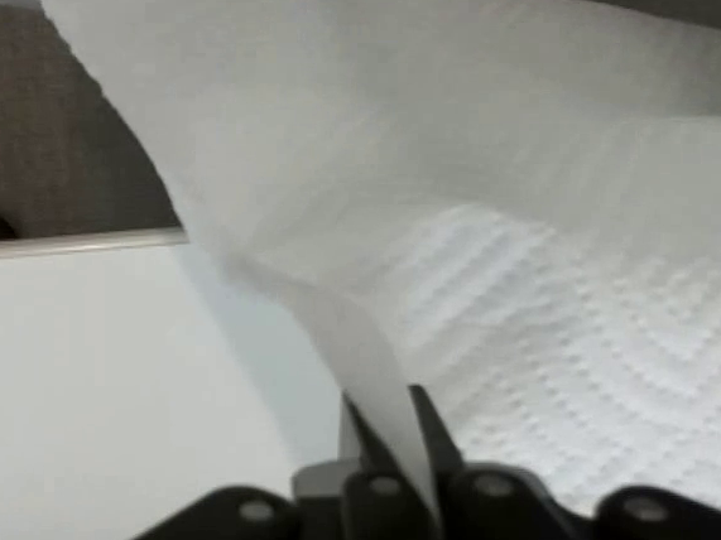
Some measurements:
At what distance from the camera does the surface at (x=71, y=332) appear? Roughly is fine. Spell it out.
Answer: twenty-five centimetres
Of the surface at (x=148, y=207) and the surface at (x=238, y=533), which sits deeper in the scene?
Answer: the surface at (x=148, y=207)
I need to know which is nearer the camera, the surface at (x=716, y=531) or the surface at (x=640, y=4).
Answer: the surface at (x=716, y=531)
How far back from the lens is the surface at (x=83, y=178)? Roughly is fine. Spell it out.
Answer: ninety-eight centimetres
